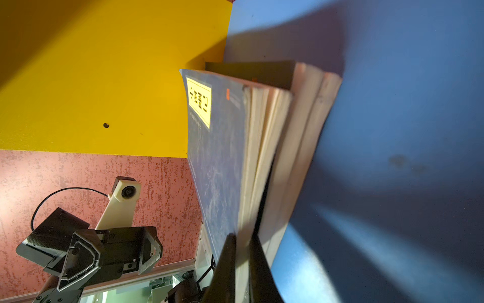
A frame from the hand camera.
Report fingertip-to-yellow label range. (Unit: centimetres) Tell me briefly.
12.5cm from the fingertips.

